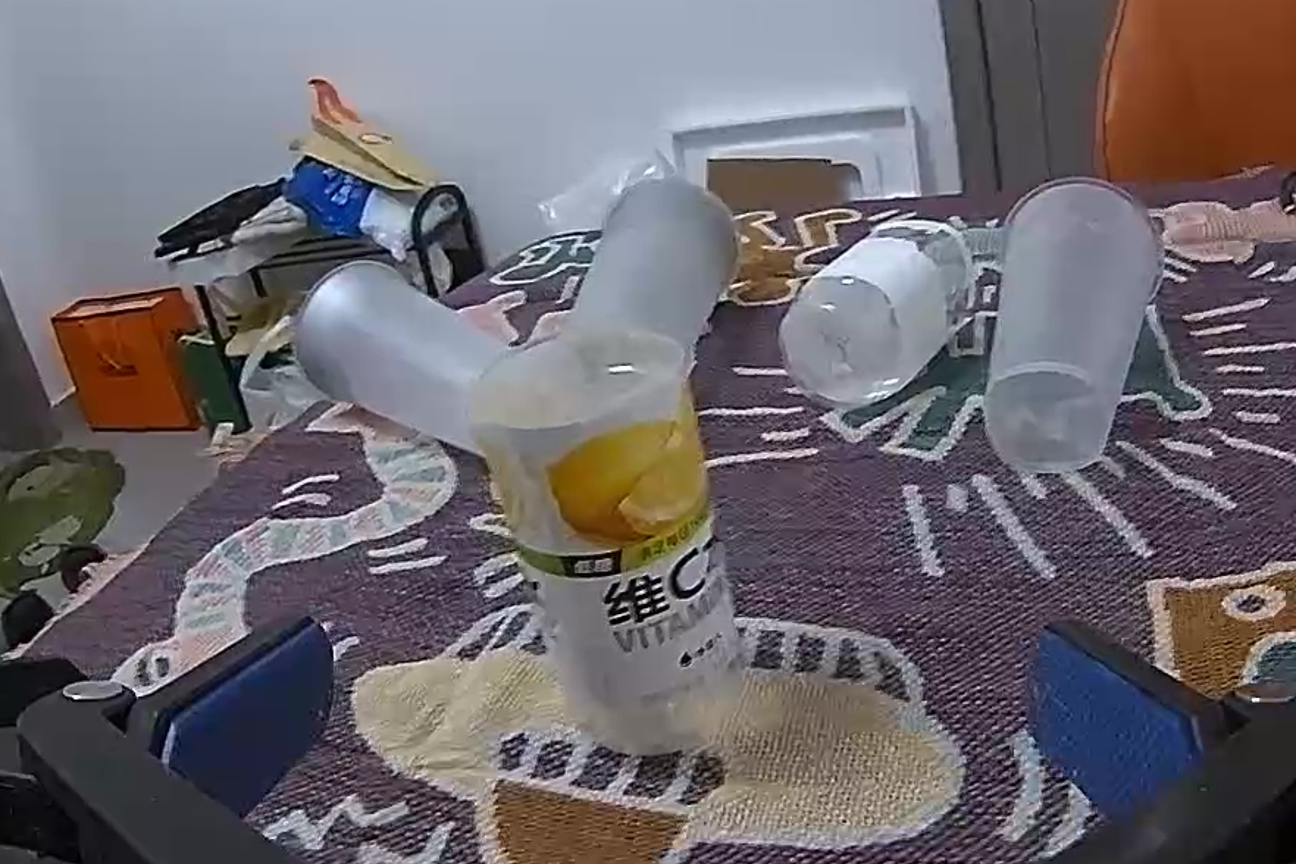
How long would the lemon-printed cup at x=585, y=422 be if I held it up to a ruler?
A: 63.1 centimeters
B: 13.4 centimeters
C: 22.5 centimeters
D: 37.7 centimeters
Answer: B
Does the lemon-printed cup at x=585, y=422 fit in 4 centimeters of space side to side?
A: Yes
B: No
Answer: B
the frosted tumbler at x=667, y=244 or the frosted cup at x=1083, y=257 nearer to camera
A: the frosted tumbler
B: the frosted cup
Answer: B
